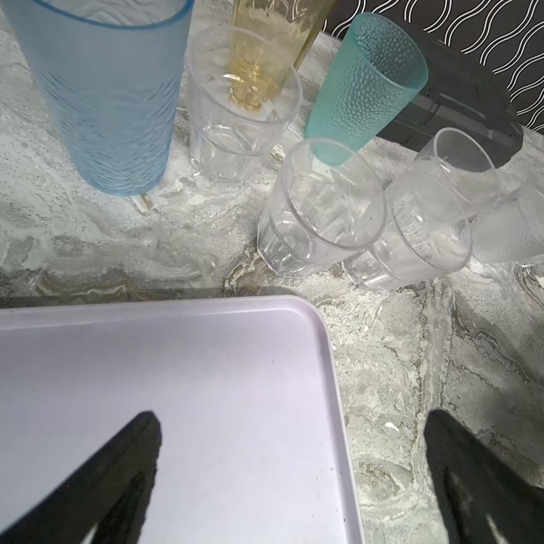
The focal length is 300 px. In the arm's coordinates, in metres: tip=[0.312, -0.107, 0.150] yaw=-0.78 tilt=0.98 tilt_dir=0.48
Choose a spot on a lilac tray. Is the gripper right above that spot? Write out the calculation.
Lilac tray: pixel (0, 393)
Spot straight below the gripper: (211, 419)
Error right in the image ≈ -0.119 m
Error up in the image ≈ 0.013 m
Image right, in the arm's axes = (cos(yaw), sin(yaw)) = (cos(-0.78), sin(-0.78)) = (0.711, -0.703)
Image up, in the arm's axes = (-sin(yaw), cos(yaw)) = (0.703, 0.711)
Move = error right × image right + error up × image up = -0.119 × (0.711, -0.703) + 0.013 × (0.703, 0.711) = (-0.075, 0.093) m
Target = tip + move = (0.312, -0.107) + (-0.075, 0.093) = (0.237, -0.014) m
Distance to move = √((-0.075)² + 0.093²) = 0.119 m
Lined up (within 0.02 m)? 0.119 ≥ 0.02, so no
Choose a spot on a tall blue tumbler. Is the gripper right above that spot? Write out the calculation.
Tall blue tumbler: pixel (103, 50)
Spot straight below the gripper: (211, 419)
Error right in the image ≈ -0.085 m
Error up in the image ≈ 0.134 m
Image right, in the arm's axes = (cos(yaw), sin(yaw)) = (cos(-0.78), sin(-0.78)) = (0.711, -0.703)
Image up, in the arm's axes = (-sin(yaw), cos(yaw)) = (0.703, 0.711)
Move = error right × image right + error up × image up = -0.085 × (0.711, -0.703) + 0.134 × (0.703, 0.711) = (0.034, 0.155) m
Target = tip + move = (0.312, -0.107) + (0.034, 0.155) = (0.346, 0.048) m
Distance to move = √(0.034² + 0.155²) = 0.159 m
Lined up (within 0.02 m)? 0.159 ≥ 0.02, so no
